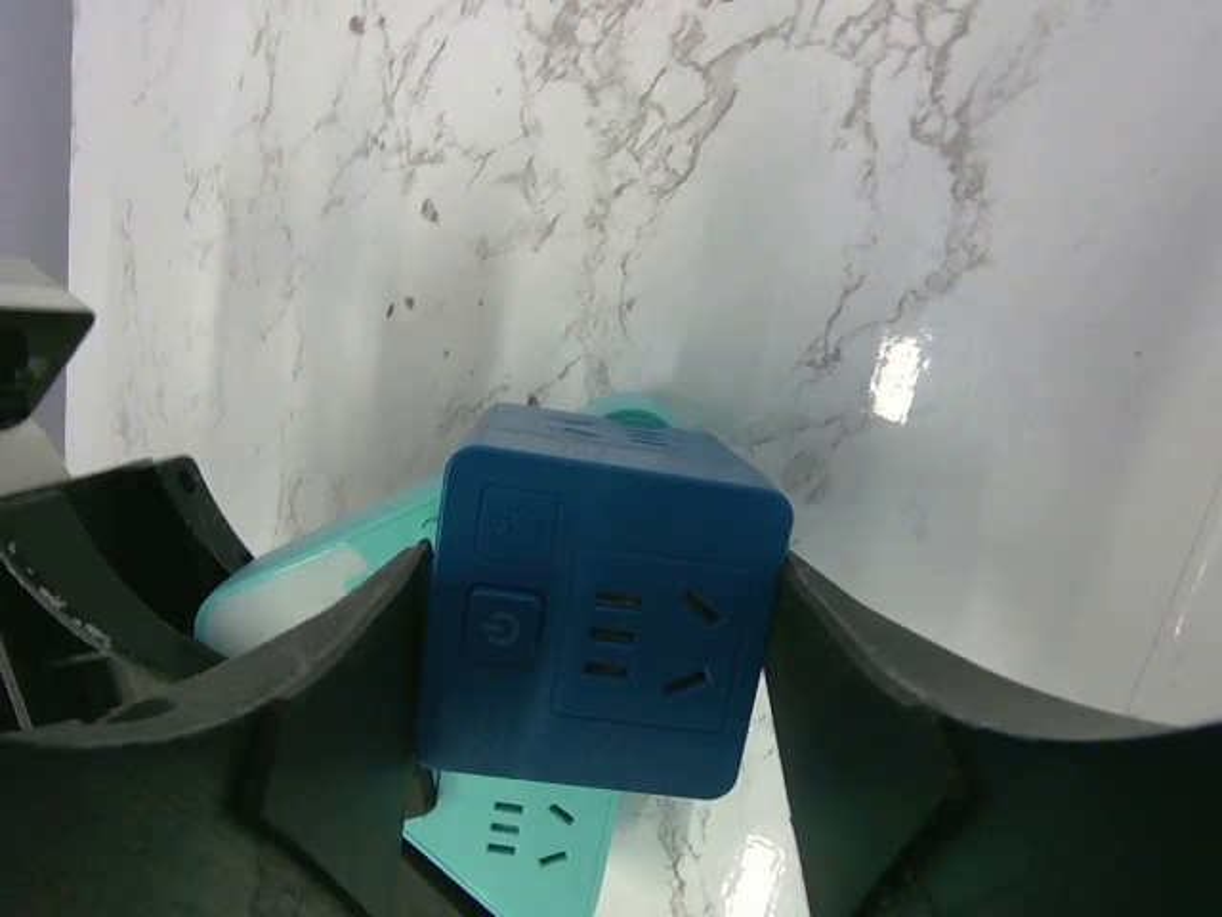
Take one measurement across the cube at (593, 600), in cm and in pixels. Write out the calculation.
True size ≈ 5.7 cm
Opposite edges: (435, 583), (770, 621)
Size in the image = √((770 − 435)² + (621 − 583)²) = 337 px
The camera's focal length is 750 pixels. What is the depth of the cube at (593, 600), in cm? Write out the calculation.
Distance = focal length × true size ÷ size in the image = 750 × 5.7 ÷ 337 = 12.7 cm
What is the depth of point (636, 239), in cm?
21.4
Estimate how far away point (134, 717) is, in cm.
7.2
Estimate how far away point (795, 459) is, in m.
0.191
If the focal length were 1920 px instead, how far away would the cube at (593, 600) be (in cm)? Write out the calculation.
Distance = focal length × true size ÷ size in the image = 1920 × 5.7 ÷ 337 = 32.5 cm
